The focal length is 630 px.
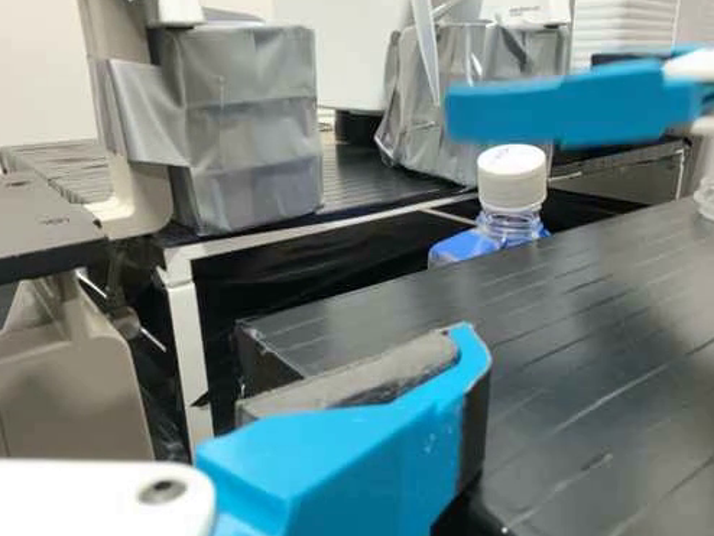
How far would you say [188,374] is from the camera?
371mm

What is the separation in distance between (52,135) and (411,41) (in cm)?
66.9

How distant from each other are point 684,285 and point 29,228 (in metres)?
0.292

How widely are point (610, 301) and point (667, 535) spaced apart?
132 mm

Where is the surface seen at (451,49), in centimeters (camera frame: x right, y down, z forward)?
(6.4, -14.8, 42.3)

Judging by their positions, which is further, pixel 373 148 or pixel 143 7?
pixel 373 148

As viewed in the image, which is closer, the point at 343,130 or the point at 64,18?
the point at 343,130

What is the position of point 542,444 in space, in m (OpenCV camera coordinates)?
(0.048, 0.046, 0.162)

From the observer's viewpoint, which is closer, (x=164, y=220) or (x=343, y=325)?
(x=343, y=325)

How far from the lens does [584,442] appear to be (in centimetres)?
16.1

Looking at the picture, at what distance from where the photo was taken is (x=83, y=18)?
0.337m

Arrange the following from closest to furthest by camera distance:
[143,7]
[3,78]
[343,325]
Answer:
[343,325]
[143,7]
[3,78]

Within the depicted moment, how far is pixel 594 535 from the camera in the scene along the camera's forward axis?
0.430 ft

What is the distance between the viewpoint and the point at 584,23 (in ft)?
1.659

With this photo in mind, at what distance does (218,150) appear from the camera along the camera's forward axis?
0.343 meters

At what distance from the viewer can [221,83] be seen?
336 mm

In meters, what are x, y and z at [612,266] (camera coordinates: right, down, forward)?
(0.118, -0.001, 0.288)

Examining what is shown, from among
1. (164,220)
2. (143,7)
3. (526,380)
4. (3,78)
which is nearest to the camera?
(526,380)

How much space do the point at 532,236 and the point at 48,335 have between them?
0.863ft

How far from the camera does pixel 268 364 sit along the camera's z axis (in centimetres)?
22.3

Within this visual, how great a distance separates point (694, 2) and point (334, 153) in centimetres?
38.3

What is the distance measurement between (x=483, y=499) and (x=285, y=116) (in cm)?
26.6

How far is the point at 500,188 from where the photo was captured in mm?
360
